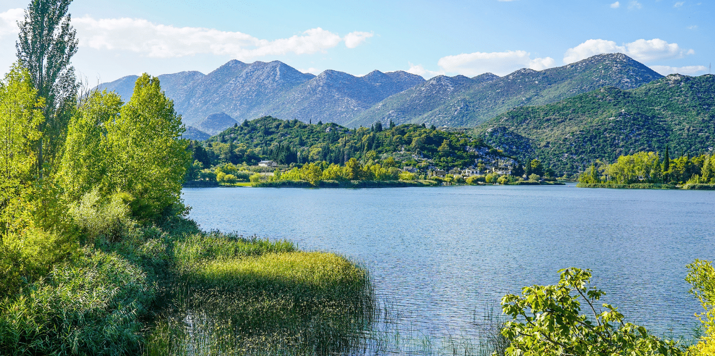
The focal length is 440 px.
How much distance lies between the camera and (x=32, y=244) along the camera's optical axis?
13157mm

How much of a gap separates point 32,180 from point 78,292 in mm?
4399

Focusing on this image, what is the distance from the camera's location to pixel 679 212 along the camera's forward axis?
225 feet

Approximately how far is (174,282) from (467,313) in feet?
41.4

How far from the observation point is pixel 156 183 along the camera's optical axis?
1251 inches

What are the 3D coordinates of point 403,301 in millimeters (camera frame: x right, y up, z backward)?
(2109, -5696, -20237)

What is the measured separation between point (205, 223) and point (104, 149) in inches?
777

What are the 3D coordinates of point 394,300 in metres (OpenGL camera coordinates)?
(1.72, -5.66, -20.21)

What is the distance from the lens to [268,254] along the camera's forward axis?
25588 mm

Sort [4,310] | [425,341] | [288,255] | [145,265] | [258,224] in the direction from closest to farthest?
[4,310] < [425,341] < [145,265] < [288,255] < [258,224]

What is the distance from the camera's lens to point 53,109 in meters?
26.3

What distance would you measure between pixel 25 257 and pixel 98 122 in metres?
26.5

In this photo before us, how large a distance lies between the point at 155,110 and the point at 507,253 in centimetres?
2994

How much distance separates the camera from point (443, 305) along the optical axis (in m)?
19.7

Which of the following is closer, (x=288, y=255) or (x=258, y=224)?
(x=288, y=255)

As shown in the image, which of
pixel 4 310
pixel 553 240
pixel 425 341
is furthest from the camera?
pixel 553 240

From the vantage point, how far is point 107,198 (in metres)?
27.8

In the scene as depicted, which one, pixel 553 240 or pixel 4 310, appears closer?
pixel 4 310

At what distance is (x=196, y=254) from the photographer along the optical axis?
23283mm

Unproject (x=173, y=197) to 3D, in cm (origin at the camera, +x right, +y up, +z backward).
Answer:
(-1423, -147, -3417)

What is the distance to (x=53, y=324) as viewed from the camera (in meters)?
11.6

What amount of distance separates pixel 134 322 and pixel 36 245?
3.68 meters

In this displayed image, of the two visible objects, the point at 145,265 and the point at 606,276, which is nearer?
the point at 145,265
